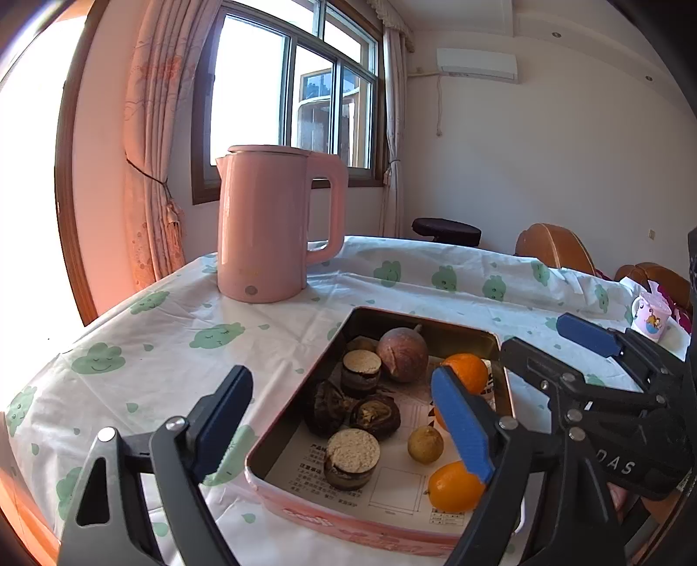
<question>Taking point (301,398) as the reference, how far behind it is point (324,202) in depth? Use a full sentence.</question>
<answer>From the camera, point (324,202) is more distant than point (301,398) by 57.9 inches.</answer>
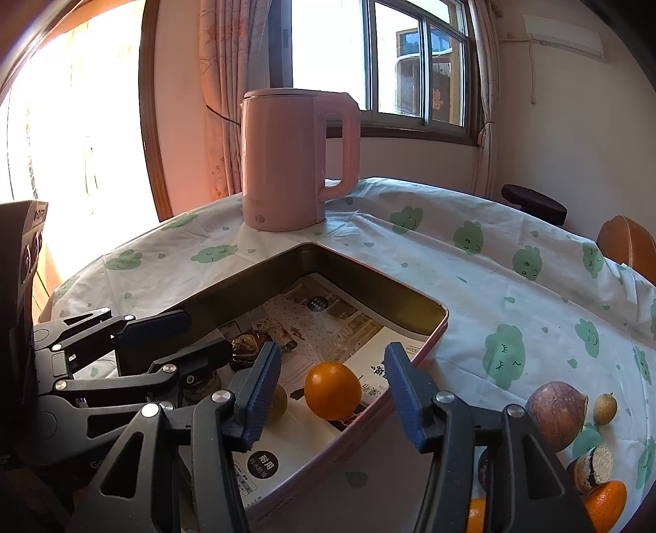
<question>Taking point (260,376) as the reference, how far behind it is point (383,164) in depth? Use a full sentence.</question>
<answer>From the camera, point (383,164) is more distant than point (260,376) by 49.1 inches.</answer>
